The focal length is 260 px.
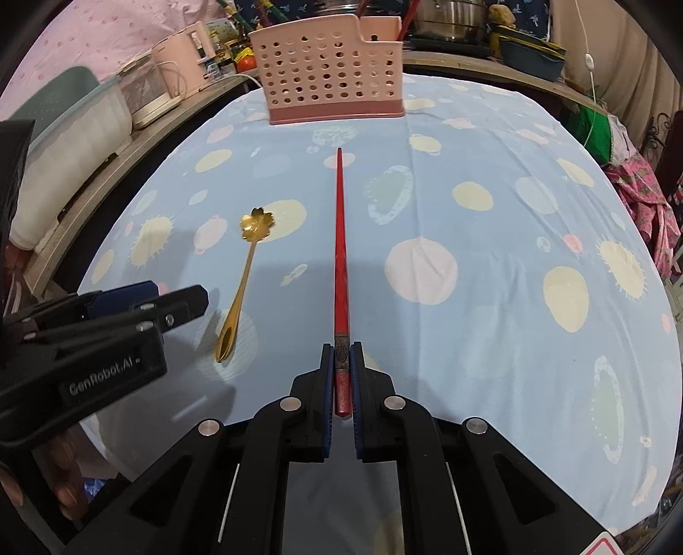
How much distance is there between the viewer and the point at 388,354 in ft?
0.437

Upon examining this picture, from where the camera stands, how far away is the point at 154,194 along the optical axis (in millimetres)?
273

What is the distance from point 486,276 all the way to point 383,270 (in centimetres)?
6.7

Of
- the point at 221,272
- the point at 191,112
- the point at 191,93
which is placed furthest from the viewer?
the point at 191,93

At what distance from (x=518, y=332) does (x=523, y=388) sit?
33mm

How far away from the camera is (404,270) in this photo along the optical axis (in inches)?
6.29

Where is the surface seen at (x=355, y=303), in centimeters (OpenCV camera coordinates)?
(0.7, 0.9, 15.2)

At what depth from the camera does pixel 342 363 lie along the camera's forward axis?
4.56 inches

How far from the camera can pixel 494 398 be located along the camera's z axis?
111mm

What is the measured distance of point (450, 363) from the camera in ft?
0.412

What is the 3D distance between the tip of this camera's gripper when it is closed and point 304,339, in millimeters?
28

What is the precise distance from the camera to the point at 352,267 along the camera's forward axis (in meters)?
0.166

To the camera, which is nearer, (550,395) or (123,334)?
(123,334)

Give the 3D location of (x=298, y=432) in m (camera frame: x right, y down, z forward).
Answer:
(-0.013, 0.041, 0.067)

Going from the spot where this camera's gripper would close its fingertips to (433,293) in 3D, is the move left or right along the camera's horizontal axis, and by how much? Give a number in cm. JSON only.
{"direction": "right", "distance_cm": 5.2}

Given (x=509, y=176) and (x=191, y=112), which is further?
(x=191, y=112)

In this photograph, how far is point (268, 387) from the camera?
0.132 m

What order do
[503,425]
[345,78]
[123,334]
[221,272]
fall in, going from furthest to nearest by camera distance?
[345,78] > [221,272] > [503,425] > [123,334]

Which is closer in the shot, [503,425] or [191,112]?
[503,425]

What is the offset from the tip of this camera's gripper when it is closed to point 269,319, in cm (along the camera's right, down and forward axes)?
(-4.5, -1.7, 2.5)

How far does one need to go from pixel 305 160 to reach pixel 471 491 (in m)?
0.275

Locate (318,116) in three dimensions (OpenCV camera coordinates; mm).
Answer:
(-33, -225, 295)

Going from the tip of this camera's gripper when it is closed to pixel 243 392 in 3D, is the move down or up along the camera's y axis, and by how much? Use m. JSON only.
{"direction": "down", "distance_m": 0.022}

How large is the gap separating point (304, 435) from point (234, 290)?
0.127 m

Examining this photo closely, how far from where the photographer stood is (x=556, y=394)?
0.103 m

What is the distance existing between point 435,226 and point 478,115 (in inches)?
10.15

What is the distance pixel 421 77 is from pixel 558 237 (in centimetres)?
47.5
